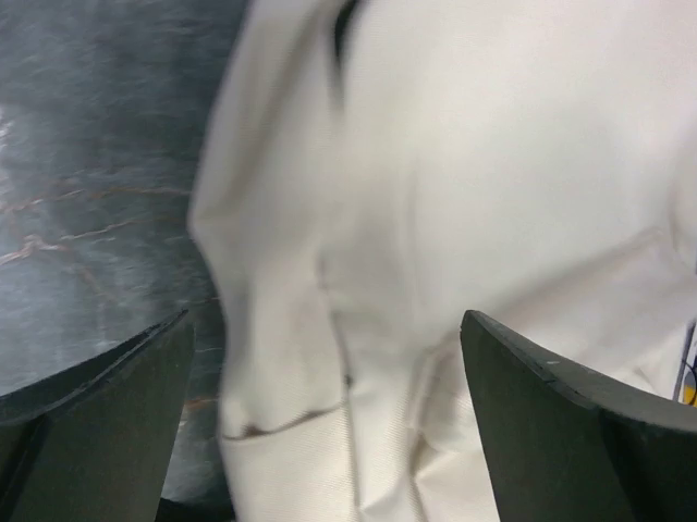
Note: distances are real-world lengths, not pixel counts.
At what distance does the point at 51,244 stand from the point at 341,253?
0.117 metres

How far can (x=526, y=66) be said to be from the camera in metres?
0.221

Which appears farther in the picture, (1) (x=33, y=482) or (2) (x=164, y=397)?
(2) (x=164, y=397)

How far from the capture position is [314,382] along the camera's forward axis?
7.38 inches

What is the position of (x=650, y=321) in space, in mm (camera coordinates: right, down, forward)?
(151, 30, 239)

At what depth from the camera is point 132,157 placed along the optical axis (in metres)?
0.192

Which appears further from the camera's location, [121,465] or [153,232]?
[153,232]

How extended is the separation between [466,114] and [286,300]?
0.112 meters

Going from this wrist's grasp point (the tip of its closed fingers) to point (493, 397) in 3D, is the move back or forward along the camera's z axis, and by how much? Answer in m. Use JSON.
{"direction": "back", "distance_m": 0.029}

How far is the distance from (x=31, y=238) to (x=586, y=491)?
0.657 ft

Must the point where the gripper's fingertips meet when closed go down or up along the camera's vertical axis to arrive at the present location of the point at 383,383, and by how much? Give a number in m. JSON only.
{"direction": "down", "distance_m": 0.033}

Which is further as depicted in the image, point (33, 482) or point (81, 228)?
point (81, 228)

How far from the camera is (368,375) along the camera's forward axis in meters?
0.197

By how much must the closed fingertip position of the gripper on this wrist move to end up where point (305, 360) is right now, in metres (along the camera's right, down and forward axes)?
(-0.010, 0.020, 0.036)

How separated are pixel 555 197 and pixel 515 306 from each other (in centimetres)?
6.0

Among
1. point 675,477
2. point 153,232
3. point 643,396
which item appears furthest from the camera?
point 153,232

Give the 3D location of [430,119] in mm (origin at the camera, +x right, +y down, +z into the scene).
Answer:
(34, -59, 198)

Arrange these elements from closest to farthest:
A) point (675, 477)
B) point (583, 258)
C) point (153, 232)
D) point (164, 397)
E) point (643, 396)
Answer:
point (675, 477) < point (643, 396) < point (164, 397) < point (153, 232) < point (583, 258)

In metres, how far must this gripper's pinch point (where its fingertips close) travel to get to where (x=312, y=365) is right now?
0.044

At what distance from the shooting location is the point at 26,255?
182mm

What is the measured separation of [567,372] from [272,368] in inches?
4.39

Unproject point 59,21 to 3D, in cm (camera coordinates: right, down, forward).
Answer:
(-10.7, -8.8, 16.9)

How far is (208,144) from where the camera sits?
206 millimetres

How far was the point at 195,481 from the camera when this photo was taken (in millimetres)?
248

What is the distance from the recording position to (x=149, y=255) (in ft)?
0.676

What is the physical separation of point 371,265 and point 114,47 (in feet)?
0.434

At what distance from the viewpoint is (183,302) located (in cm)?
22.0
